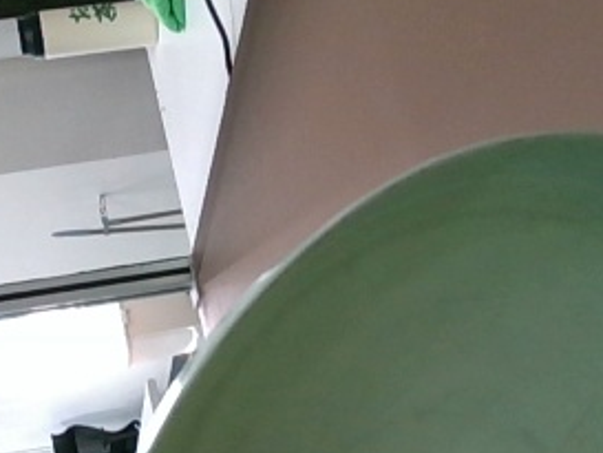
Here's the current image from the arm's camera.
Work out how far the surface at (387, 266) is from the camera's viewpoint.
16.3 cm

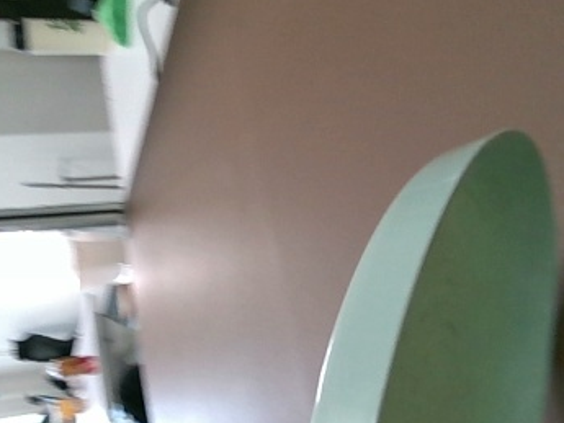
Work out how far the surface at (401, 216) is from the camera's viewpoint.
16.9 cm

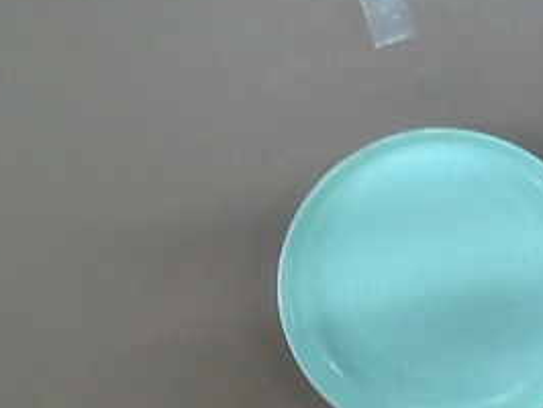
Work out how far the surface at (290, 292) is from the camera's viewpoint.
45.4 cm

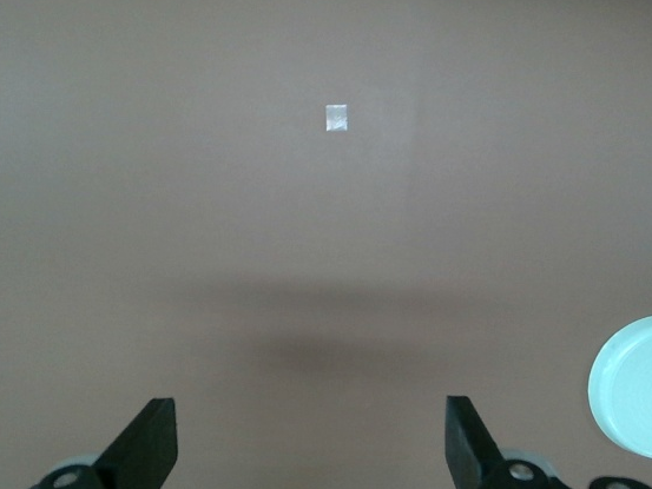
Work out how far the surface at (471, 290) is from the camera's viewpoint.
54.2 cm

